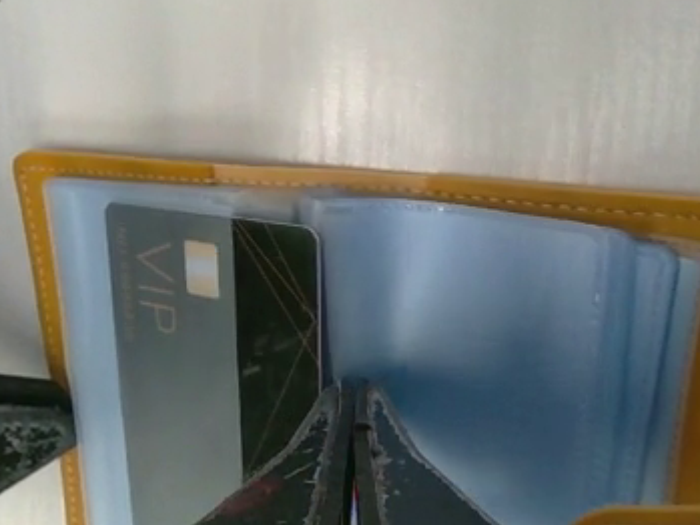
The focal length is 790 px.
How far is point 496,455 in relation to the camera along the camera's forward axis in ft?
0.47

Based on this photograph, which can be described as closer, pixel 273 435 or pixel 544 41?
pixel 544 41

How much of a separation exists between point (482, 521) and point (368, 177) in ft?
0.26

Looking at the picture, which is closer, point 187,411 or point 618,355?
point 618,355

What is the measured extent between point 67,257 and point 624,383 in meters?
0.12

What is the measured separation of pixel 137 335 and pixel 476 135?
0.284ft

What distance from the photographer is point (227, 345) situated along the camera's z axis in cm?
16.1

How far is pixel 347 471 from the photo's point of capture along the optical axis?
102 mm

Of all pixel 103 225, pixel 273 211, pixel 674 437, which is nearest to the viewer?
pixel 674 437

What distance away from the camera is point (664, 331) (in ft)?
0.40

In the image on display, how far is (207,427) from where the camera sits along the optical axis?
0.17 meters

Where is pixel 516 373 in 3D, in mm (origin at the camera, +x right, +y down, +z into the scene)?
(29, 20, 137)

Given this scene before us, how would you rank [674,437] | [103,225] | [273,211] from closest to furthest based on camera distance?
[674,437] < [273,211] < [103,225]

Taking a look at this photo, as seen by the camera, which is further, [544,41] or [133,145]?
[133,145]

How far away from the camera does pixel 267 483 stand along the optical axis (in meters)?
0.10

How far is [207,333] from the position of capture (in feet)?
0.53

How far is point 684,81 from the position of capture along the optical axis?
118 millimetres

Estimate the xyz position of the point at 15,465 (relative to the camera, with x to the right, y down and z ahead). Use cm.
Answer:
(-7.9, 4.8, 18.6)

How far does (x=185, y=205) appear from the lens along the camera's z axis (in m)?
0.16

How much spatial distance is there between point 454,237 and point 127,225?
0.07 m

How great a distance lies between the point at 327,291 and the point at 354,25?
0.05 metres

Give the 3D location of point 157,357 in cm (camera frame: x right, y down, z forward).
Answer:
(-4.2, 2.1, 17.1)

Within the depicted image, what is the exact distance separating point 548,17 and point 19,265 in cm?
14.3
